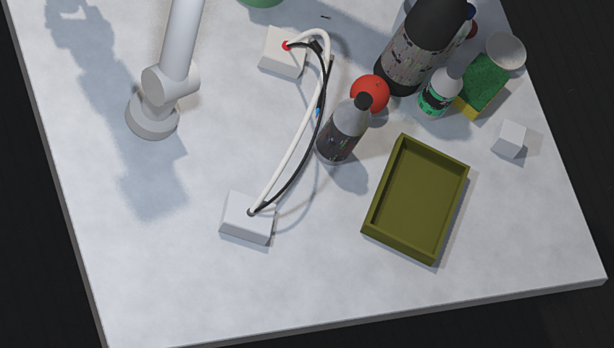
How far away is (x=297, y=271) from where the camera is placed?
396.5cm

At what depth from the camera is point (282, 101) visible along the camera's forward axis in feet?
13.53

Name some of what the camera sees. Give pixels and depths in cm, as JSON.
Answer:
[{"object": "sponge", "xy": [479, 85], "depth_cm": 423.2}, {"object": "tray", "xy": [415, 199], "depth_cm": 411.1}]

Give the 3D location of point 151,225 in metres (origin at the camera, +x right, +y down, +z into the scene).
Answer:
(-0.255, 0.084, 3.917)

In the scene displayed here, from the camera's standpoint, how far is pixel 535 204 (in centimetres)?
419.3

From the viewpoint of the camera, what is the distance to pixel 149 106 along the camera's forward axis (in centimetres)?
394.9

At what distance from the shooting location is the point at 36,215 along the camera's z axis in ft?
15.06

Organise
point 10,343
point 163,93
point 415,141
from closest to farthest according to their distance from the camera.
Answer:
point 163,93 < point 415,141 < point 10,343

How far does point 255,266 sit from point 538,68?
1413 millimetres

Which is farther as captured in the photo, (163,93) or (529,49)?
(529,49)

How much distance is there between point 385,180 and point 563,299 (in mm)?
942

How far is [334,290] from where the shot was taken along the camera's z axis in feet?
13.03

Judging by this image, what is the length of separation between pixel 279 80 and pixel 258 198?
0.932 ft

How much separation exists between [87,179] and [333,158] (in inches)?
17.11

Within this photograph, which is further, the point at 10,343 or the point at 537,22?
the point at 537,22

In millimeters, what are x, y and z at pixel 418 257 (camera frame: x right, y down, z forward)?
(190, 141, 4044)

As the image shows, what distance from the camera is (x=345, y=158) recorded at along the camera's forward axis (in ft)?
13.40

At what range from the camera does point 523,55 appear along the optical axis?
14.190 feet
